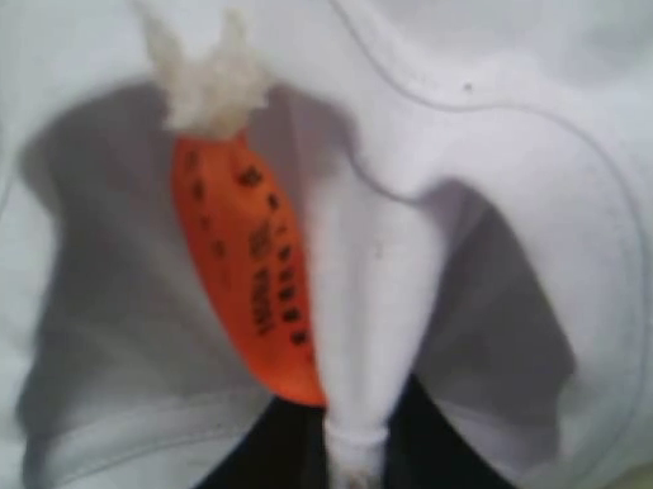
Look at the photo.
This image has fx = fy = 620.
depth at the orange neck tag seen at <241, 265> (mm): 98
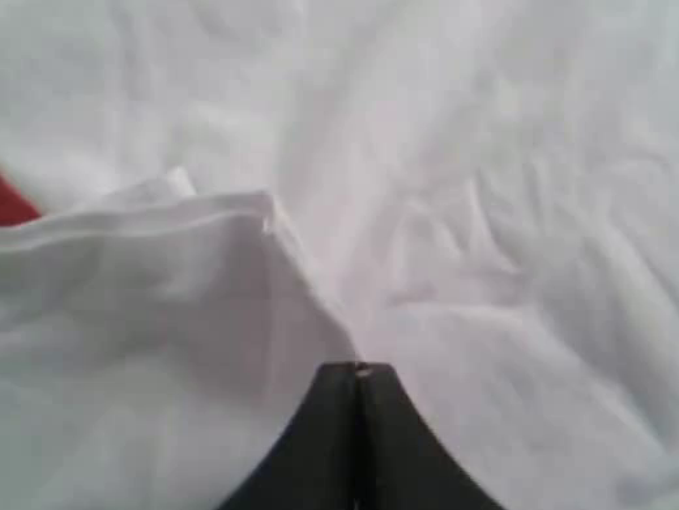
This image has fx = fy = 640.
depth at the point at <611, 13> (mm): 177
